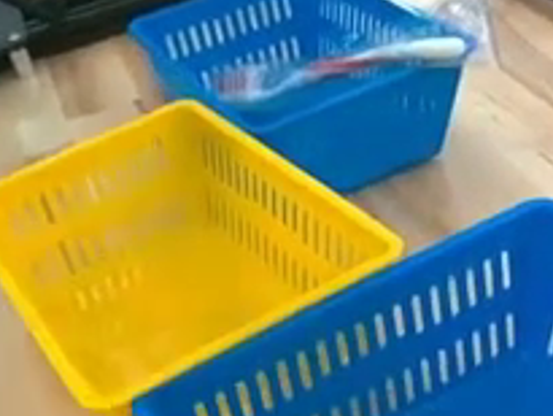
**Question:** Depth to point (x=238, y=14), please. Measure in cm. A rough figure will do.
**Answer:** Approximately 49 centimetres.

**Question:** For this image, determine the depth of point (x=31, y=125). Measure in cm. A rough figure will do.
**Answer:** Approximately 52 centimetres.

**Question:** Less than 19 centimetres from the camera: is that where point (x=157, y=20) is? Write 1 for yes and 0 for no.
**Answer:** 0

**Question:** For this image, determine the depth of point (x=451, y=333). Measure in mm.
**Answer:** Approximately 297 millimetres.

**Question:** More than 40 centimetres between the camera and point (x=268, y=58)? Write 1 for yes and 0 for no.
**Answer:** 1

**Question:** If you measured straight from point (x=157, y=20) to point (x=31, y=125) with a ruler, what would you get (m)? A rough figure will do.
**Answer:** Approximately 0.10 metres.

